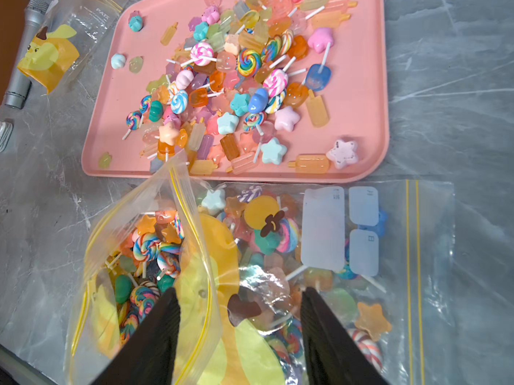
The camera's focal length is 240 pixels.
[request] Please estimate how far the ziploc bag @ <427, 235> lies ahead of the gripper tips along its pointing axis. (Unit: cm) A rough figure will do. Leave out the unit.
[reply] 7
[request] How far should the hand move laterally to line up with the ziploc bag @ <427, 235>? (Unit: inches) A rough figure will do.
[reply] 5 right
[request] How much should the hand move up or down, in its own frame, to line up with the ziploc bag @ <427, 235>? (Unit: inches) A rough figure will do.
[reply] 1 down
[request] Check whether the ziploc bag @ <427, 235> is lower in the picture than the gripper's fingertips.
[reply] no
